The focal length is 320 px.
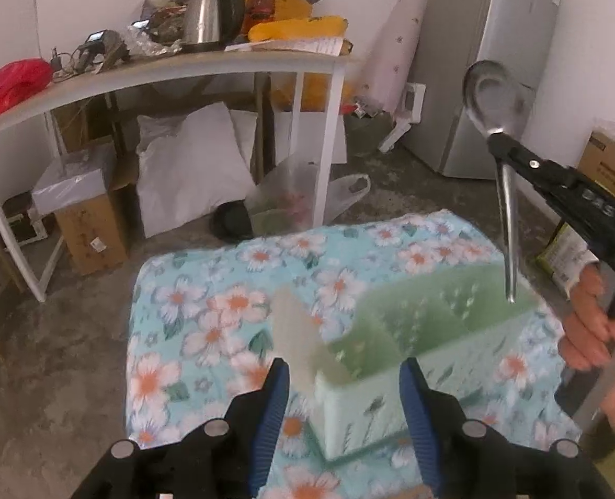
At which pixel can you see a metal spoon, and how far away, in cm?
(489, 91), 17.3 cm

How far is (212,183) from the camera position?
1328mm

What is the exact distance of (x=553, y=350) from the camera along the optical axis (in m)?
0.334

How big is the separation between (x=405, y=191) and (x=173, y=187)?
45.27 inches

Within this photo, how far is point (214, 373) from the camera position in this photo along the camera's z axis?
0.963 feet

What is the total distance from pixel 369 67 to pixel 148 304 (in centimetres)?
201.9

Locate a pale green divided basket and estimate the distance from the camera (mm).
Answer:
(444, 357), 181 mm

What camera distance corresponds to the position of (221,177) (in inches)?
52.68

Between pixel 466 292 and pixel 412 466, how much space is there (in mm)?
164

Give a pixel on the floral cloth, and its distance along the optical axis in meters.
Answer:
(214, 315), 0.352 meters

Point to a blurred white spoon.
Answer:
(296, 341)

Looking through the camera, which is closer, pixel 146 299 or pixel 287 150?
pixel 146 299

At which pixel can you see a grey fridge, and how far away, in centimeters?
(491,55), 131.0 centimeters

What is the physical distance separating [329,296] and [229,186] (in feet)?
3.627

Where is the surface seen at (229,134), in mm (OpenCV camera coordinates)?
(-335, -493, 1281)

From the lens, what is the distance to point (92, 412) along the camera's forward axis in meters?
0.656

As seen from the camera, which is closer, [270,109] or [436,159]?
[270,109]

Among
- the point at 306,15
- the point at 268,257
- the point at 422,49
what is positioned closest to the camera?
the point at 268,257

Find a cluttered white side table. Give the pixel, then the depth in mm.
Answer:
(157, 76), 618 mm

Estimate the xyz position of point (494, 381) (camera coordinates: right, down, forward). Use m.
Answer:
(0.206, 0.141, 0.290)

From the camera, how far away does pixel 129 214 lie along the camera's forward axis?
122.3 cm

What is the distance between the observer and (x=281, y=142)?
155.3 centimetres

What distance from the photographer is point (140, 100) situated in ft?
4.779
